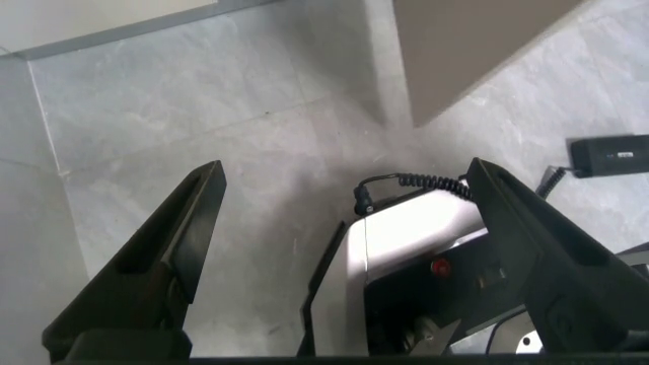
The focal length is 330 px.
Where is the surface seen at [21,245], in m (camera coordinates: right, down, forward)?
(-0.468, 0.096, 0.518)

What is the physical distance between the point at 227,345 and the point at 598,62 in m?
1.133

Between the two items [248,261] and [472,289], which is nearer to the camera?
[472,289]

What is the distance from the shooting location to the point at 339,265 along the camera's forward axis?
48.5cm

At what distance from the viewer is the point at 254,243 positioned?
0.698 meters

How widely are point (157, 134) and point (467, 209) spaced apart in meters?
0.618

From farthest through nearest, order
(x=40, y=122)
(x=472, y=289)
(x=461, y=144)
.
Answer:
(x=461, y=144) > (x=40, y=122) > (x=472, y=289)

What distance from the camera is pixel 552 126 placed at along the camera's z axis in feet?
2.683

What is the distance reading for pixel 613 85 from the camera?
0.851 m

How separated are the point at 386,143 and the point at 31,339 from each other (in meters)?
0.712

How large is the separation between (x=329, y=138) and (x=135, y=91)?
0.420 metres

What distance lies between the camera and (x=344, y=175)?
29.10 inches

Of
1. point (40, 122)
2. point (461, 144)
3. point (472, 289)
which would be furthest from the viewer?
point (461, 144)

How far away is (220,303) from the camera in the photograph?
26.65 inches

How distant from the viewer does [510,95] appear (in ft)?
2.656

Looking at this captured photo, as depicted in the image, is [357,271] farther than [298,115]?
No

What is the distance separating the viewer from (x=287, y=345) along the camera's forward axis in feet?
2.252

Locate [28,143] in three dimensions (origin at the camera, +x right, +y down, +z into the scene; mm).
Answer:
(-529, -75, 601)

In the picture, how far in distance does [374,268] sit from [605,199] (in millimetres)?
713

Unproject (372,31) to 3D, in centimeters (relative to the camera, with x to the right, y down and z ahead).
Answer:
(12.2, -35.6, 77.0)

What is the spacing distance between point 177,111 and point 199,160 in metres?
0.117

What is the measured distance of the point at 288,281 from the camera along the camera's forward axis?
701 mm

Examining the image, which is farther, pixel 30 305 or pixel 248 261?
pixel 248 261
